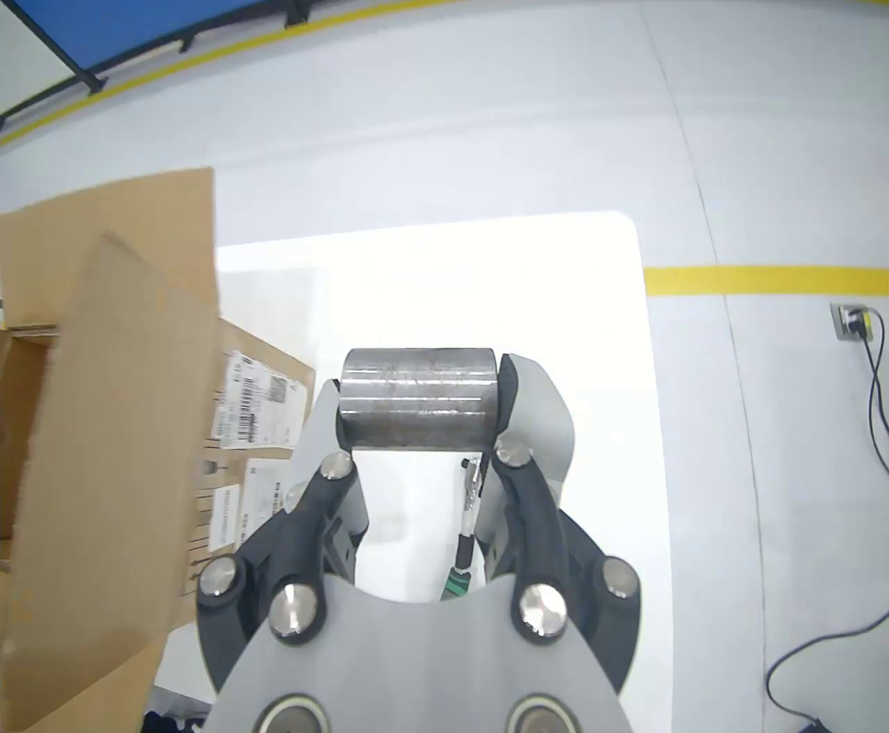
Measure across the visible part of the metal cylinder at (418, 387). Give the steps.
Physical span ≈ 3.6 cm
Edges: (418, 348), (418, 449)
Span in the image = 449 - 348 = 101 px
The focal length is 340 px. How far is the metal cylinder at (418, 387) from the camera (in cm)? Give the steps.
Distance from the camera = focal length × physical span / span in the image = 340 × 3.6 / 101 = 12.1 cm
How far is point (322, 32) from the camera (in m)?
1.57
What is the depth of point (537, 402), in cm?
9.8
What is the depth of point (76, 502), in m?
0.15
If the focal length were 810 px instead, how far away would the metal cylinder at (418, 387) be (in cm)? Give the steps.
Distance from the camera = focal length × physical span / span in the image = 810 × 3.6 / 101 = 28.9 cm
